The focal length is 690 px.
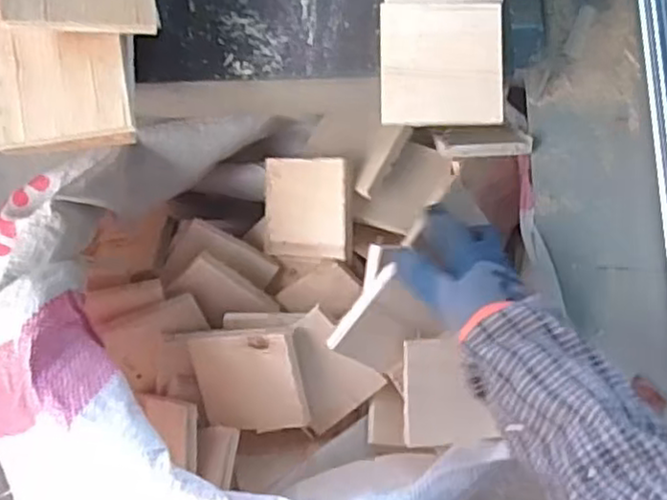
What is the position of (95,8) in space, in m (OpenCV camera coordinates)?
(-0.152, -0.157, 0.464)

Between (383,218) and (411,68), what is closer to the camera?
(411,68)

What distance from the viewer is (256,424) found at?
23.86 inches

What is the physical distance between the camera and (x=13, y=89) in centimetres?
47.4

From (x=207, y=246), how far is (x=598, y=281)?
35.8cm

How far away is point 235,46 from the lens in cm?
53.3

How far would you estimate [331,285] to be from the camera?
0.637m

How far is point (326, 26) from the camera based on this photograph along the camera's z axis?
1.723 ft

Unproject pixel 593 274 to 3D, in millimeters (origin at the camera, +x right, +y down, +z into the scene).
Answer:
(243, 24, 621)

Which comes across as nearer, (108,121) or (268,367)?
(108,121)

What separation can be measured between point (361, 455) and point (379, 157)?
25.7 cm

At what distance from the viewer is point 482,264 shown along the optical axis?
0.522m

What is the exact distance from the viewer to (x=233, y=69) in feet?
1.733

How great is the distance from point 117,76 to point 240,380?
10.54 inches

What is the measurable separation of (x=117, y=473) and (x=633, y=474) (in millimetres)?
419

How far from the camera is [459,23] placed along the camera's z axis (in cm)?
50.0

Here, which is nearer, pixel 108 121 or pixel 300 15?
pixel 108 121

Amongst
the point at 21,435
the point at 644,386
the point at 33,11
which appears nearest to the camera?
the point at 33,11

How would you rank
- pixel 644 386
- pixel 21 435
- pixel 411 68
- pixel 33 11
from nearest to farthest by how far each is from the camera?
pixel 33 11 < pixel 411 68 < pixel 644 386 < pixel 21 435

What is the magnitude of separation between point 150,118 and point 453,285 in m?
0.298

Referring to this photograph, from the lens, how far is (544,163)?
64.8 cm

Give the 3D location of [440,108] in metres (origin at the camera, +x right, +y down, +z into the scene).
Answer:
(0.079, -0.104, 0.497)

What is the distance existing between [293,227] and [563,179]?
10.25 inches
